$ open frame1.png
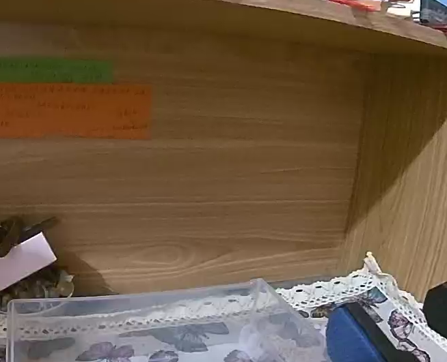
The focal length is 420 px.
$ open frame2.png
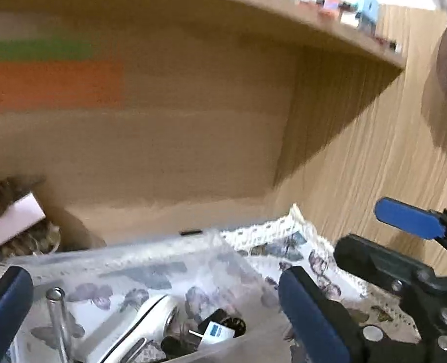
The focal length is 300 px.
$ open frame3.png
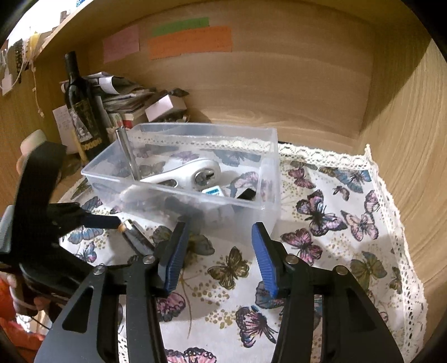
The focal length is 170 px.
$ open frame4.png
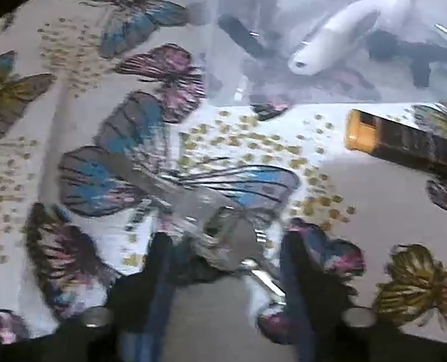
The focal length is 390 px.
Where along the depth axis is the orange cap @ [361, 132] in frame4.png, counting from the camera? 17.4 cm.
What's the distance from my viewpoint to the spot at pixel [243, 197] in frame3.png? 23.6 cm.
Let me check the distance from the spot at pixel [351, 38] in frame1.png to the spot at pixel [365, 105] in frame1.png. 21.6 cm.
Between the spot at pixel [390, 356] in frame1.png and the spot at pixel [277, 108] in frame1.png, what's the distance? 48.0 cm.
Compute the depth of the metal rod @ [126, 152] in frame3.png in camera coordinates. 22.7 cm.
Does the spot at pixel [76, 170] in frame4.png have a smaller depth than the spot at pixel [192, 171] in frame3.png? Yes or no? Yes.
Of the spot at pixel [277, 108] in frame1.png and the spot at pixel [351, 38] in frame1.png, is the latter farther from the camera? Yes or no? No.
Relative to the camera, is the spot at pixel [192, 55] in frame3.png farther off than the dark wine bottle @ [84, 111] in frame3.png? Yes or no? Yes.
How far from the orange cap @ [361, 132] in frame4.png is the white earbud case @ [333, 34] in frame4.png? 4.8 cm.
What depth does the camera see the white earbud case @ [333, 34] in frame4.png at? 15.6 cm.
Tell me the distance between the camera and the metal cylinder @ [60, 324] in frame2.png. 19.7 cm.
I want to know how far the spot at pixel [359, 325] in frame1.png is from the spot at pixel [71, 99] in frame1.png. 41.5 cm.
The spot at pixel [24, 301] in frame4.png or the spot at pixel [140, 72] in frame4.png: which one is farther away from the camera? The spot at pixel [140, 72] in frame4.png.
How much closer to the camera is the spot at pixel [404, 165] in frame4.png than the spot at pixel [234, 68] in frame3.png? 13.0 cm.
